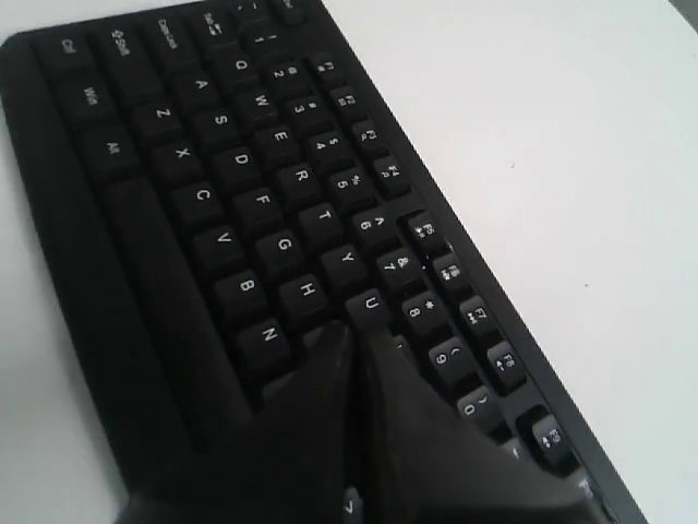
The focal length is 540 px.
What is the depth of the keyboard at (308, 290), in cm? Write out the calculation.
Real size ≈ 14.8 cm
Edge pixels: (101, 421), (447, 204)
Size in pixels = √((447 − 101)² + (421 − 204)²) = 408 px
Distance from the camera = focal length × real size ÷ size in pixels = 540 × 14.8 ÷ 408 = 19.6 cm
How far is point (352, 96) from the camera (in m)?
0.234
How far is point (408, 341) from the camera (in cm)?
19.4
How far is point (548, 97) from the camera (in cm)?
30.9
